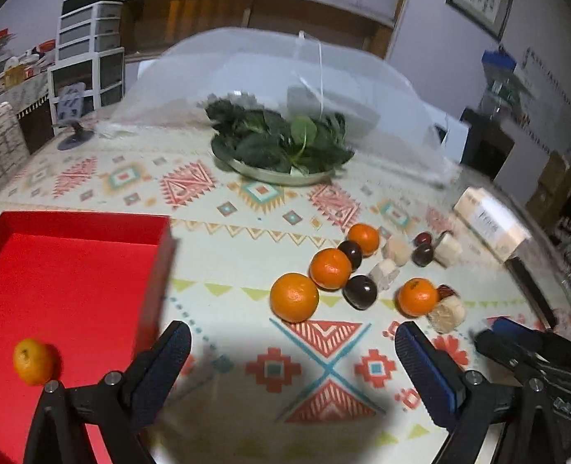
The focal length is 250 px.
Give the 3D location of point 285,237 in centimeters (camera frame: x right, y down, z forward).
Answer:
(0.0, 0.5, 24.8)

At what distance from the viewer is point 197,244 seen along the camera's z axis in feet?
0.72

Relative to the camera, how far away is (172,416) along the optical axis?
114 millimetres

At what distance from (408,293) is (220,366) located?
161mm

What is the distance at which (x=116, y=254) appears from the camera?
0.616 feet

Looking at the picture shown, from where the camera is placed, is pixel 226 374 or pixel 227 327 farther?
pixel 227 327

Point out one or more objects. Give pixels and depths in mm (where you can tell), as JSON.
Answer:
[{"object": "red tray", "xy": [69, 227]}, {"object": "big orange", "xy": [294, 298], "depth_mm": 166}]

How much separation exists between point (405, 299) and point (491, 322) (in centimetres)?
15.3

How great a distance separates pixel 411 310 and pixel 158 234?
226 millimetres

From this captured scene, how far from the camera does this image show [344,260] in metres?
0.20

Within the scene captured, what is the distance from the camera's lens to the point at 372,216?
310 mm

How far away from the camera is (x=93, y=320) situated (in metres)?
0.14

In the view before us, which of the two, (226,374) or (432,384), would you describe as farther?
(226,374)

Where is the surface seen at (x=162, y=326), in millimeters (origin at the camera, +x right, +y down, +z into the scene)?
(-89, 66, 157)

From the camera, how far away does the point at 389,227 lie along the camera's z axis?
0.989 feet

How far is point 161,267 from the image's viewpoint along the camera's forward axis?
0.567 ft

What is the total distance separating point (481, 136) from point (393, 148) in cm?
125.7

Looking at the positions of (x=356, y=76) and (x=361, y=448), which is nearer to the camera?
(x=361, y=448)
